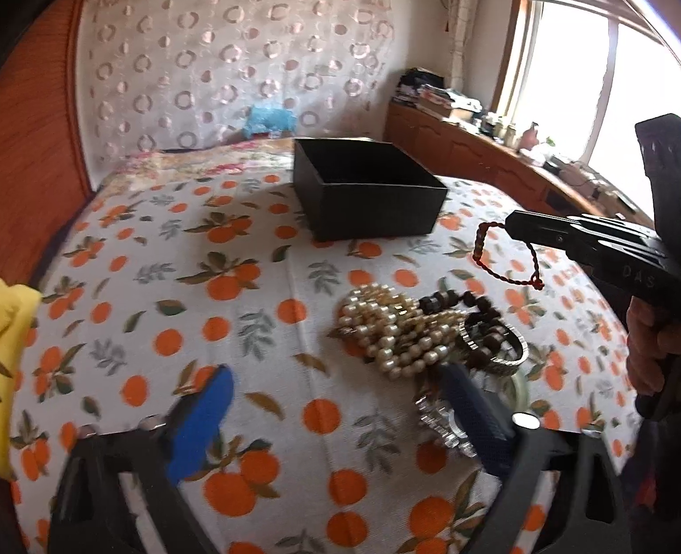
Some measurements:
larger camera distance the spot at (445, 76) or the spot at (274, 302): the spot at (445, 76)
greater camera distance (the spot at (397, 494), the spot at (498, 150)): the spot at (498, 150)
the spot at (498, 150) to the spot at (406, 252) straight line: 1410 mm
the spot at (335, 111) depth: 1842 mm
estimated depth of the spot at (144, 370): 129 mm
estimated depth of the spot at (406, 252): 247 mm
